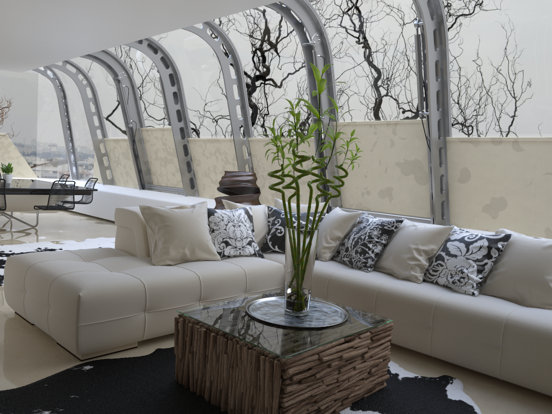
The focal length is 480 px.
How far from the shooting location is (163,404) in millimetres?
2515

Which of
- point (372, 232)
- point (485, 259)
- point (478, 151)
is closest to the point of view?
point (485, 259)

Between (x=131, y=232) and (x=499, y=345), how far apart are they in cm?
304

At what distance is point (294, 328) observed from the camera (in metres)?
2.61

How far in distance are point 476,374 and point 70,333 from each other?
264 cm

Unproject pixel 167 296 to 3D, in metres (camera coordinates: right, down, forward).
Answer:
(-0.76, 0.63, 3.33)

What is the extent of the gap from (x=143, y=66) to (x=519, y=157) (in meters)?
6.40

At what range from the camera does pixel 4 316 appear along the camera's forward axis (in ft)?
12.3

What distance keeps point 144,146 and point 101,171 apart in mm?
1723

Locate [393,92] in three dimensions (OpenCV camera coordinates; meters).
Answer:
(1.32, -1.28, 5.37)

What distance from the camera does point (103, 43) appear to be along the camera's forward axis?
6720 millimetres

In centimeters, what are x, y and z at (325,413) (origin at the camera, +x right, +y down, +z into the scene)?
(26, 106, 246)

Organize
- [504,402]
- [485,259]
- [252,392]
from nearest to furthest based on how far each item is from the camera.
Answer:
[252,392], [504,402], [485,259]

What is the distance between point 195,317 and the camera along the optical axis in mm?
2694

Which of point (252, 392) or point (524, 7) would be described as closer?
point (252, 392)

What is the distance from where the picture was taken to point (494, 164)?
4.77 metres

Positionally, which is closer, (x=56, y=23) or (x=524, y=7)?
(x=524, y=7)

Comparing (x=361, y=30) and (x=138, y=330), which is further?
(x=361, y=30)

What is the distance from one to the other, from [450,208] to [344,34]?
2.32 metres

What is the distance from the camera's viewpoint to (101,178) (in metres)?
11.0

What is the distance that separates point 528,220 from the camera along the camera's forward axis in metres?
4.71

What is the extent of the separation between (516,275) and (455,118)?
2.19 meters

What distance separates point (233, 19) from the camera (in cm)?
623
